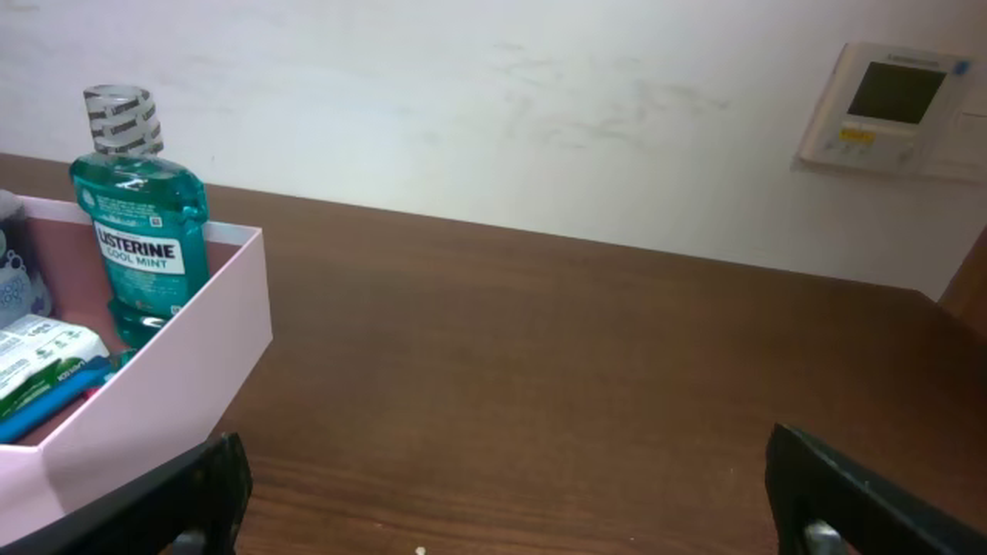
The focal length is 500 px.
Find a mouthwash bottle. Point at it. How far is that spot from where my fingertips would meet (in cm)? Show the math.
Where the fingertips would meet: at (487, 459), depth ≈ 9.5 cm
Mouthwash bottle: at (138, 216), depth ≈ 28.8 cm
Ahead = object depth - fingertip depth = 28.8 - 9.5 = 19.3 cm
Right of the fingertips ≈ -20.4 cm
Down from the fingertips ≈ -6.9 cm
Straight-line distance = √(ahead² + right² + down²) = √(19.3² + (-20.4)² + (-6.9)²) = 28.9 cm
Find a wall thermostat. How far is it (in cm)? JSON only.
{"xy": [893, 105], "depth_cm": 52.1}
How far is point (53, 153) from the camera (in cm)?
61.9
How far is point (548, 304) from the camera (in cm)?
48.1
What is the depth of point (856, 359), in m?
0.472
